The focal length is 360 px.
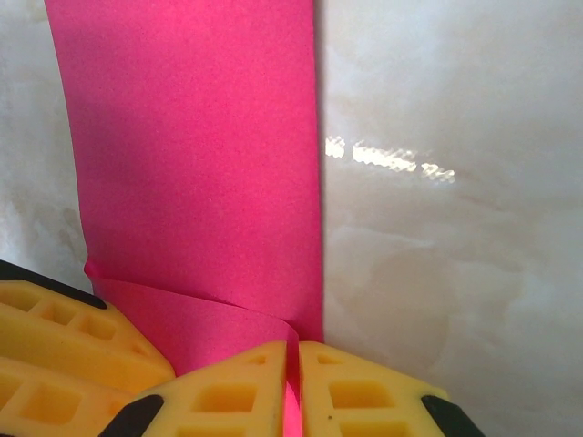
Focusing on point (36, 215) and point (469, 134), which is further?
point (36, 215)

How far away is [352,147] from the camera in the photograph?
76mm

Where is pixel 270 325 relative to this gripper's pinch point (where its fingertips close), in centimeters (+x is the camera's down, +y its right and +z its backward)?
(-0.8, -0.6, -0.1)

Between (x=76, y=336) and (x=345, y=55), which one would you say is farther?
(x=76, y=336)

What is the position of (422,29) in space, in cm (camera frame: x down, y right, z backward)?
(-3.6, 2.4, -6.6)

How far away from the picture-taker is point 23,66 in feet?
0.418

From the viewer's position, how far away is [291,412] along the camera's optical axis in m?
0.095

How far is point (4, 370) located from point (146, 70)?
0.081 meters

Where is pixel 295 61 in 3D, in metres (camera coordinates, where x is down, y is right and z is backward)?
(-0.035, 0.001, -0.078)

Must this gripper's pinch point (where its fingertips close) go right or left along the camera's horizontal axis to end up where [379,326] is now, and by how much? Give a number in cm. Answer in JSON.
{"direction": "right", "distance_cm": 1.9}

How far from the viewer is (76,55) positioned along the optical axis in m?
0.111

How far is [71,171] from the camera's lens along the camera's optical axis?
0.410 feet

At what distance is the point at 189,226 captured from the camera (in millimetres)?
102

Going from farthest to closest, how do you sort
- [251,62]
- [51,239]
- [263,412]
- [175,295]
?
[51,239], [175,295], [251,62], [263,412]

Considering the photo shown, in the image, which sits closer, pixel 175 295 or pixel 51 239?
pixel 175 295

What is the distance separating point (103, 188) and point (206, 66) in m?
0.057

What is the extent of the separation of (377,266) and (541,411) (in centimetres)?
4.1

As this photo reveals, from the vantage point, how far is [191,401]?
2.48 inches

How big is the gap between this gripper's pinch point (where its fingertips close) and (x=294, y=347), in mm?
3

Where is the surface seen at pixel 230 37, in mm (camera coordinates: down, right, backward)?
(-43, -15, -84)

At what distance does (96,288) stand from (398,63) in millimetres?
120

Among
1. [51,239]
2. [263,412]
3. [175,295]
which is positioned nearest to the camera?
[263,412]

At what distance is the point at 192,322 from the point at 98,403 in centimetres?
3.1

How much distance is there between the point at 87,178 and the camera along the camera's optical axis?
12.0 cm

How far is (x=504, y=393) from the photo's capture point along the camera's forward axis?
71mm

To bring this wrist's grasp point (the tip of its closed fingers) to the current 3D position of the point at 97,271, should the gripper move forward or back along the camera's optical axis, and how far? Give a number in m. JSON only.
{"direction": "forward", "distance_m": 0.033}

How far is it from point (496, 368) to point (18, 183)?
0.570 ft
